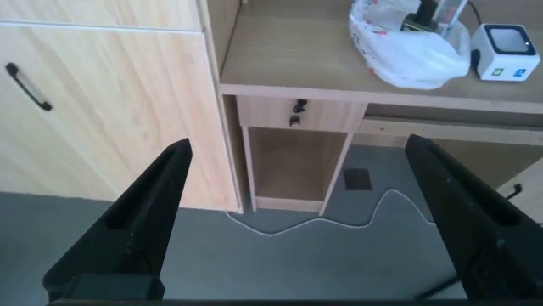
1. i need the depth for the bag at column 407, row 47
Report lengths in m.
0.538
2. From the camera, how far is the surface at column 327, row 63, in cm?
62.5
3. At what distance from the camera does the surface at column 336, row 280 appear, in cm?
102.3
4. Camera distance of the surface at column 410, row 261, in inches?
42.2
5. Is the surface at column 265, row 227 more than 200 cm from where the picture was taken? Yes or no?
no
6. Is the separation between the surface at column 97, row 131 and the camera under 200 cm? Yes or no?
yes
